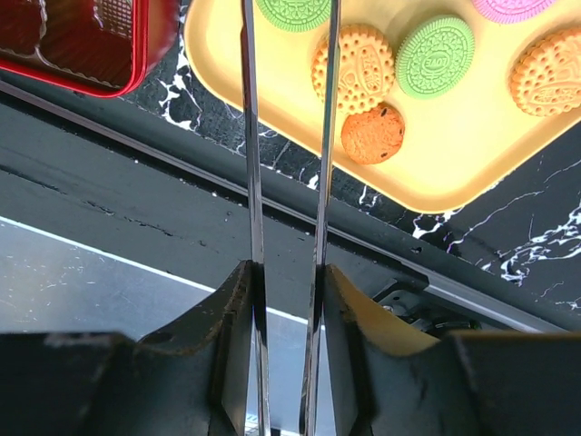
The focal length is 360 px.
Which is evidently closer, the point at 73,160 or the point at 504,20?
the point at 504,20

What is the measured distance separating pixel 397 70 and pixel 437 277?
0.24m

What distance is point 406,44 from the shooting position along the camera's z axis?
7.17 inches

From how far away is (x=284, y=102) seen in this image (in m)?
0.22

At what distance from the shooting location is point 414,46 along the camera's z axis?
0.599 feet

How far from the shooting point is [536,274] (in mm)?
336

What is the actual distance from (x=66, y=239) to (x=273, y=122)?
9.20 inches

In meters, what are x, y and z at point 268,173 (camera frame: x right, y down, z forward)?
(-0.020, -0.038, 0.278)

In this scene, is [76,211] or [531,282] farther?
[531,282]

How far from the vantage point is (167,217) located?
0.983 feet

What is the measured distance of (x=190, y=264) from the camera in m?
0.34

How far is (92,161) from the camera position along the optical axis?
0.27 meters

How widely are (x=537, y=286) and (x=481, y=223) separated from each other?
0.393 feet

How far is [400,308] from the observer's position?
368 mm

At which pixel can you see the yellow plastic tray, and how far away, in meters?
(454, 173), 0.255 meters

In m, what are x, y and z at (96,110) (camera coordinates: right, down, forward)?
(-0.140, -0.079, 0.250)

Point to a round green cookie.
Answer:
(295, 11)

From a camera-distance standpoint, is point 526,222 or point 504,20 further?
point 526,222

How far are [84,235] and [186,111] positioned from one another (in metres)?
0.17
